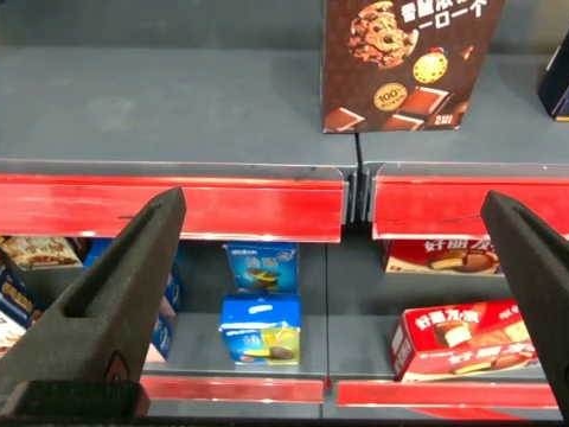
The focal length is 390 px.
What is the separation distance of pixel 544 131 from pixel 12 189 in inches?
14.01

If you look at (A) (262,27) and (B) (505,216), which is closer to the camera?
(B) (505,216)

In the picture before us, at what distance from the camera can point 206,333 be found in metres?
0.619

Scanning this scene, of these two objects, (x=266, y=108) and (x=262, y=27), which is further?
(x=262, y=27)

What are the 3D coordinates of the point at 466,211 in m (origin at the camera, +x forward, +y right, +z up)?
(0.241, 0.118, 0.001)

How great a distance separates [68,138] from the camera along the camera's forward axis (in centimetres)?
26.9

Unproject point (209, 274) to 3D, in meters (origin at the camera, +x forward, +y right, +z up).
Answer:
(0.680, -0.130, -0.107)

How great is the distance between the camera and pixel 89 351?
0.069 m

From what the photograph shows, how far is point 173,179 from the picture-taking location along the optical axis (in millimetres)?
245

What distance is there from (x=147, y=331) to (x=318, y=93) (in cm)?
23.6

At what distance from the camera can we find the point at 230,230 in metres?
0.260

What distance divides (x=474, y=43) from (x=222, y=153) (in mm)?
167

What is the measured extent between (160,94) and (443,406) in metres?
0.584

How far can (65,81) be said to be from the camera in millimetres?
310

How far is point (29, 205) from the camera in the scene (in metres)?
0.258

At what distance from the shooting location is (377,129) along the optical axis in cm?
25.7

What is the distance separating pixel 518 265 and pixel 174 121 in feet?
0.782

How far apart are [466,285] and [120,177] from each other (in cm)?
59.1

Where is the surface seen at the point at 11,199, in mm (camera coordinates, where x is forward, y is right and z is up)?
(257, -176, 9)

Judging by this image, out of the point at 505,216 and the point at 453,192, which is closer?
the point at 505,216

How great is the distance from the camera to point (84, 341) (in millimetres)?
71

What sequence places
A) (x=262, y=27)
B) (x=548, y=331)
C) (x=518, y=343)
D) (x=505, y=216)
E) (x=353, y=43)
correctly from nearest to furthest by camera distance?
(x=548, y=331)
(x=505, y=216)
(x=353, y=43)
(x=262, y=27)
(x=518, y=343)

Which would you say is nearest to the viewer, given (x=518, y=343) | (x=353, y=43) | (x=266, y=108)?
(x=353, y=43)
